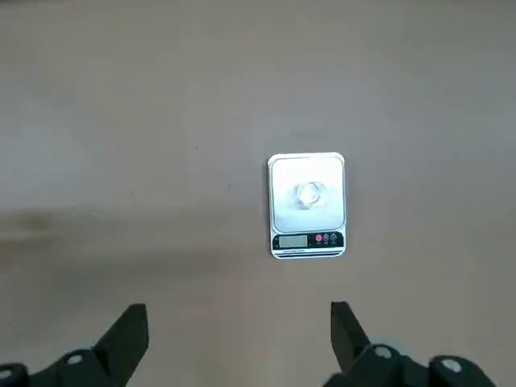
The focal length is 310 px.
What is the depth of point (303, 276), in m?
0.634
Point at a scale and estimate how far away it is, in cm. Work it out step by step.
Position in the image: (307, 197)
Edges: (305, 153), (308, 257)
Span in the image = √((308 − 305)² + (257 − 153)²) = 104 px
Actual span ≈ 20.3 cm
Depth = focal length × actual span / span in the image = 310 × 20.3 / 104 = 60.5 cm
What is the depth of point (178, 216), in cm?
61.8
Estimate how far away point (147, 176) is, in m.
0.610
